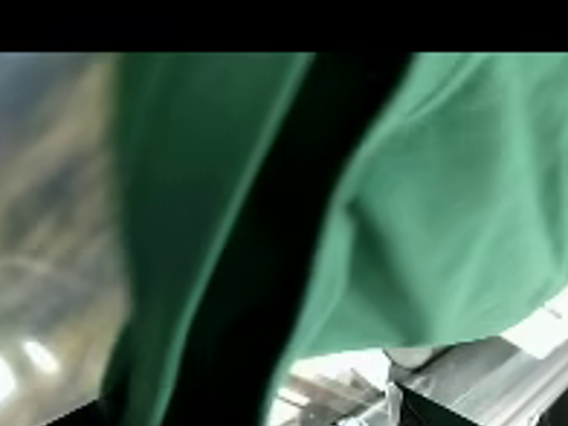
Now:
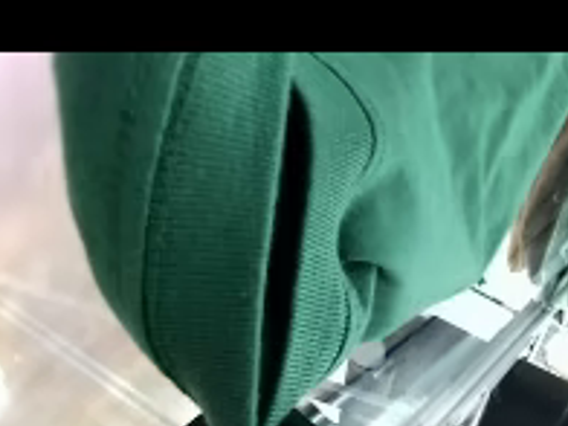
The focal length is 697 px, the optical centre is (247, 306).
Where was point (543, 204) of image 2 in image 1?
out of view
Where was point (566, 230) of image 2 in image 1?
out of view
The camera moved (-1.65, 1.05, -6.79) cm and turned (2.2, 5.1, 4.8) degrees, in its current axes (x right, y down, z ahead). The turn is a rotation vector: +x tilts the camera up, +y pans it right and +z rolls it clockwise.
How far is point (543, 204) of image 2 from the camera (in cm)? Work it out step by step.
In image 1: out of view, so can't triangulate
Depth by eye ≈ 89.3 cm
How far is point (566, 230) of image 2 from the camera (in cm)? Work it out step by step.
In image 1: out of view, so can't triangulate
Depth by eye ≈ 85.6 cm
